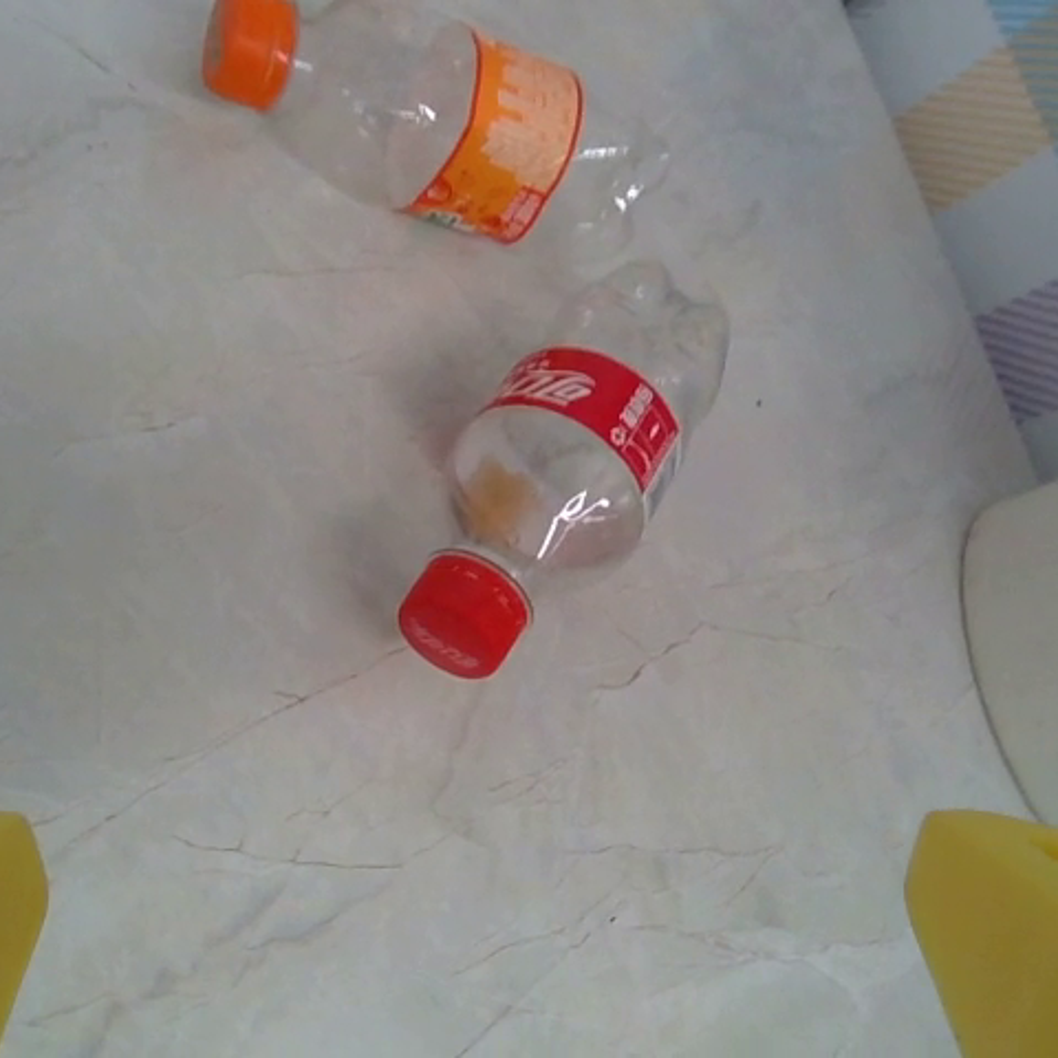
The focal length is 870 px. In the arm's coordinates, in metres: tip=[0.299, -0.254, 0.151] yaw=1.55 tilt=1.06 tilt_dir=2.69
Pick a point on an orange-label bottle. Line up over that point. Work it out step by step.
Orange-label bottle: pixel (481, 122)
Spot straight below the gripper: (114, 909)
Gap right in the picture ≈ 0.051 m
Gap up in the picture ≈ 0.217 m
Picture right, in the arm's axes = (cos(yaw), sin(yaw)) = (cos(1.55), sin(1.55)) = (0.021, 1.000)
Picture up, in the arm's axes = (-sin(yaw), cos(yaw)) = (-1.000, 0.021)
Move = gap right * picture right + gap up * picture up = 0.051 * (0.021, 1.000) + 0.217 * (-1.000, 0.021) = (-0.216, 0.056) m
Target = tip + move = (0.299, -0.254) + (-0.216, 0.056) = (0.083, -0.198) m
Distance to move = sqrt((-0.216)^2 + 0.056^2) = 0.223 m
Already lined up (within 0.02 m)? 0.223 >= 0.02, so no
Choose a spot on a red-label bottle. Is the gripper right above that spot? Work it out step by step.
Red-label bottle: pixel (583, 441)
Spot straight below the gripper: (114, 909)
Gap right in the picture ≈ 0.085 m
Gap up in the picture ≈ 0.115 m
Picture right, in the arm's axes = (cos(yaw), sin(yaw)) = (cos(1.55), sin(1.55)) = (0.021, 1.000)
Picture up, in the arm's axes = (-sin(yaw), cos(yaw)) = (-1.000, 0.021)
Move = gap right * picture right + gap up * picture up = 0.085 * (0.021, 1.000) + 0.115 * (-1.000, 0.021) = (-0.113, 0.087) m
Target = tip + move = (0.299, -0.254) + (-0.113, 0.087) = (0.186, -0.167) m
Distance to move = sqrt((-0.113)^2 + 0.087^2) = 0.143 m
Lined up (within 0.02 m)? 0.143 >= 0.02, so no
